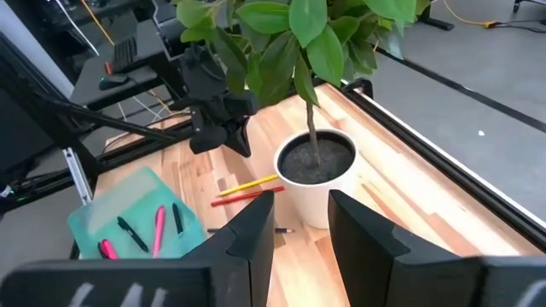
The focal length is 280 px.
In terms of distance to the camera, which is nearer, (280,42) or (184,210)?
(280,42)

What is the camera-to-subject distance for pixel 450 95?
2.091 metres

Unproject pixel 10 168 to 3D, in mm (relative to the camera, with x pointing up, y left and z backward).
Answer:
(-140, 2640, -2700)

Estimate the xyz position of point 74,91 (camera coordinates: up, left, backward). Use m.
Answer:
(0.271, 0.879, -1.182)

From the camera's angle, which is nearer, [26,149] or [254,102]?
[254,102]

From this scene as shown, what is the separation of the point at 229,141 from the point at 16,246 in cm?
244.5

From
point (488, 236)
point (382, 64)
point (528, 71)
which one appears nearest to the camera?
point (488, 236)

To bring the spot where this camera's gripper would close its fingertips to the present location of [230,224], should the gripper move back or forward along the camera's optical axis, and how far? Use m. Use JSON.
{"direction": "back", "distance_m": 0.035}

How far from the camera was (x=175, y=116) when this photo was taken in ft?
3.055

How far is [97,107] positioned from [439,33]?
3.168 m

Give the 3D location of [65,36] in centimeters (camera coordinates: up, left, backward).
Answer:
(136.5, 246.1, -315.9)

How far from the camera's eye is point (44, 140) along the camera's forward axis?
8.985ft

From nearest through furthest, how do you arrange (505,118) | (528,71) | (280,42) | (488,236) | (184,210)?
(280,42) < (488,236) < (184,210) < (505,118) < (528,71)

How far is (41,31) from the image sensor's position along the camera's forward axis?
3006 millimetres

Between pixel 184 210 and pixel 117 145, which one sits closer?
pixel 184 210

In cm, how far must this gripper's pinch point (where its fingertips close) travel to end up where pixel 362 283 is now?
4.0

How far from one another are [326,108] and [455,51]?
246.3 centimetres

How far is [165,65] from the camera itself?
3.703 ft

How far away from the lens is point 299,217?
524 mm

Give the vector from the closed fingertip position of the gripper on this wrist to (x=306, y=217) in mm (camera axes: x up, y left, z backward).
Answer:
(-92, -39, -369)

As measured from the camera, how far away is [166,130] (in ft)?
2.677

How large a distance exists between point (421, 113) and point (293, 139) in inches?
73.48

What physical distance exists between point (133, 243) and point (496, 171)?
1.783 metres

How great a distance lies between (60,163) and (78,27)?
1627 millimetres

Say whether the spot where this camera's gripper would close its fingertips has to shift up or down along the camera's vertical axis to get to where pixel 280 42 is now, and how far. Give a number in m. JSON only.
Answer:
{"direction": "up", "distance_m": 0.097}

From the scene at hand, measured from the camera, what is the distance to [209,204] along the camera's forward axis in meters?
0.602

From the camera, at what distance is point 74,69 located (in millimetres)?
3320
